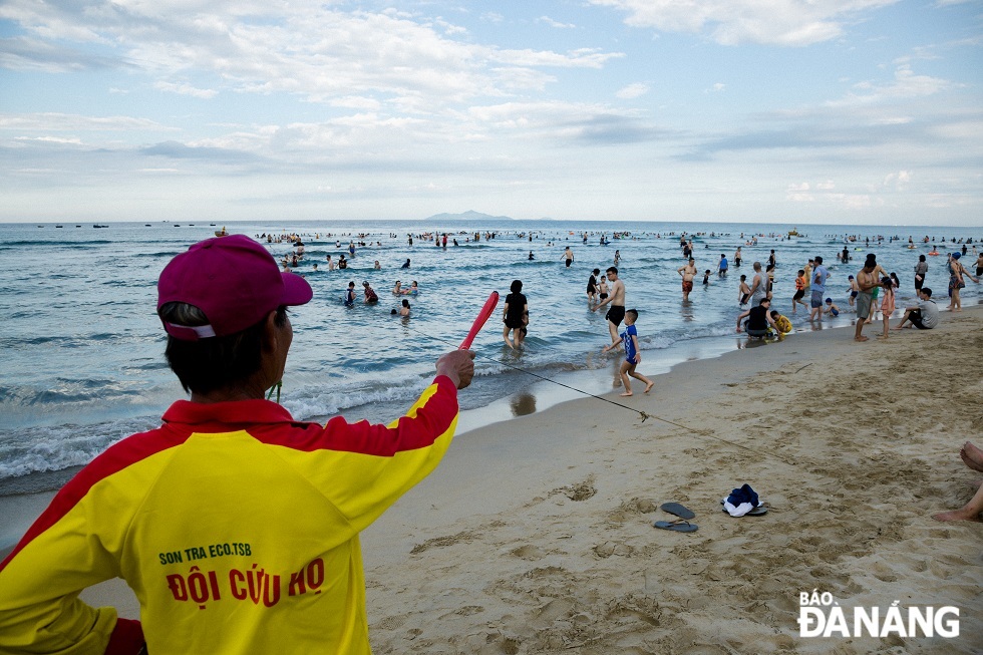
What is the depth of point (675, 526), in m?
4.672
